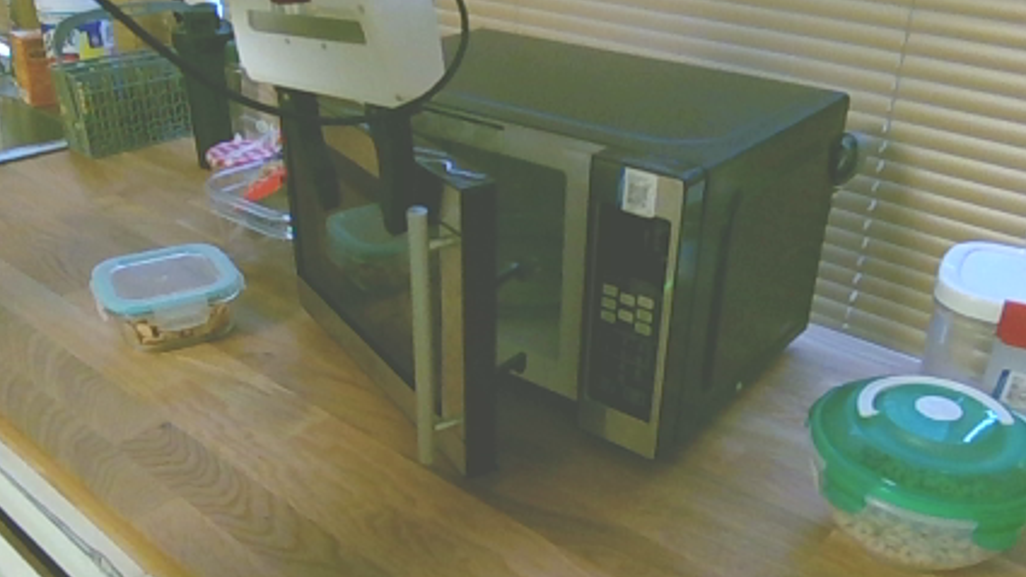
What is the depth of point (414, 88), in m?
0.582
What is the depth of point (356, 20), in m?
0.589
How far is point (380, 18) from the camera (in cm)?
55.9
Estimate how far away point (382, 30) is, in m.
0.562
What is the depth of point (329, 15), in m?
0.607
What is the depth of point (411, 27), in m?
0.570
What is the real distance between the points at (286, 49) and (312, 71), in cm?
3.1
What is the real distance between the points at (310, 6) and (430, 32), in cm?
9.2
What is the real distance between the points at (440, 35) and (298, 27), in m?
0.115
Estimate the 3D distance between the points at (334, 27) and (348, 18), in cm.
2.0
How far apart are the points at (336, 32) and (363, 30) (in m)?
0.028
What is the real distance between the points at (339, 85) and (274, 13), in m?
0.078
